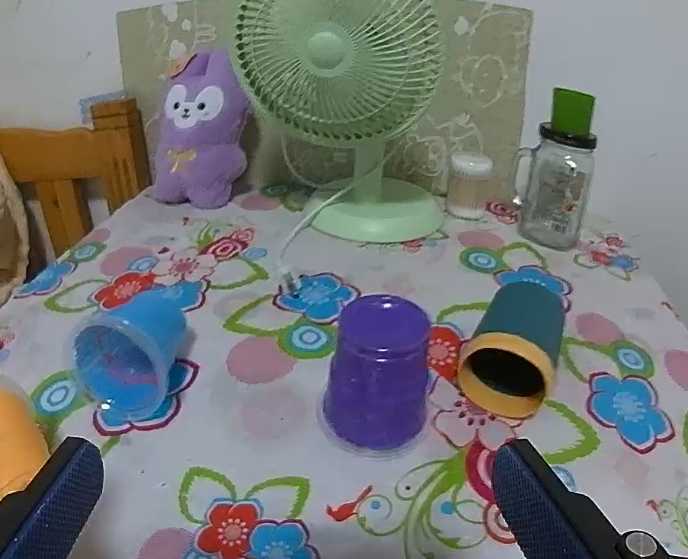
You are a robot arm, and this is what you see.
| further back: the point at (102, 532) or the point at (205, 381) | The point at (205, 381). |
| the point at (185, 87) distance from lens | 576 mm. |
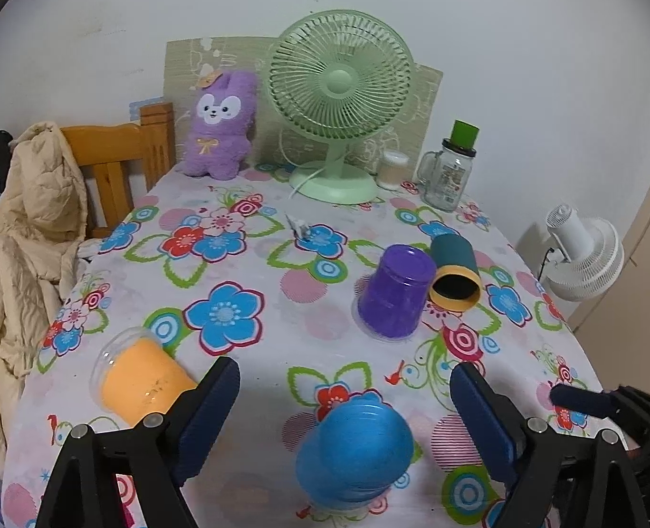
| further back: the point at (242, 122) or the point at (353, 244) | The point at (242, 122). |
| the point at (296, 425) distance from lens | 207 mm. |
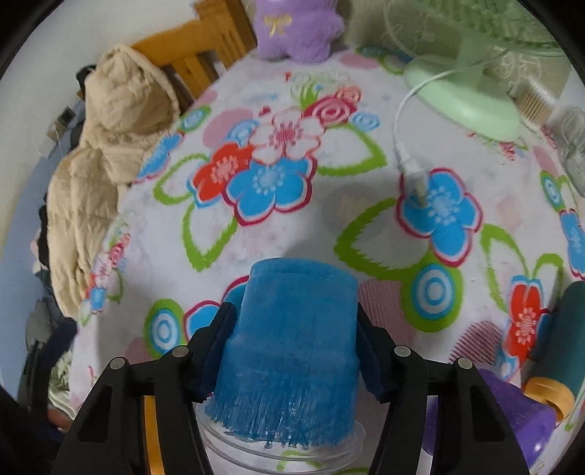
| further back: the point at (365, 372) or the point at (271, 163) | The point at (271, 163). |
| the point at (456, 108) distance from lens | 153 mm. |
